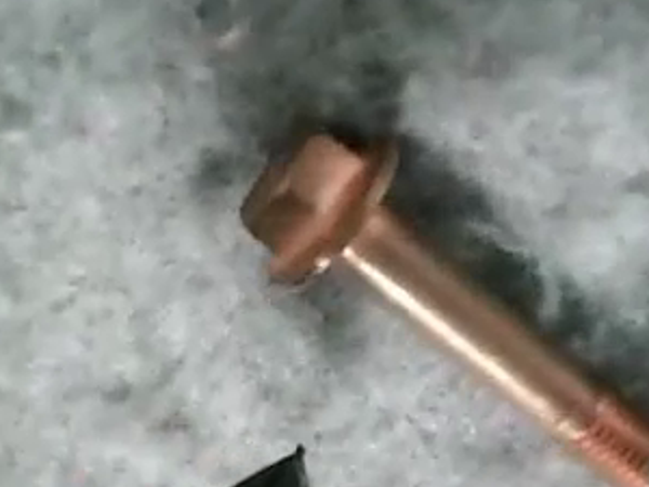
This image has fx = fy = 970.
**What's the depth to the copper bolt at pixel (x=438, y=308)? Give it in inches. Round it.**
5

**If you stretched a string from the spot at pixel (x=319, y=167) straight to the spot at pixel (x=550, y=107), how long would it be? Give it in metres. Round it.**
0.03

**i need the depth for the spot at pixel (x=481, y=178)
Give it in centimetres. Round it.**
11

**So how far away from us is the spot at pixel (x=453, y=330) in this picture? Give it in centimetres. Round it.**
12

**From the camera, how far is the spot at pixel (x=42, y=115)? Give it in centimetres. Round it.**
12

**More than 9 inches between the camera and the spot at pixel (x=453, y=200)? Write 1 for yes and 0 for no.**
0

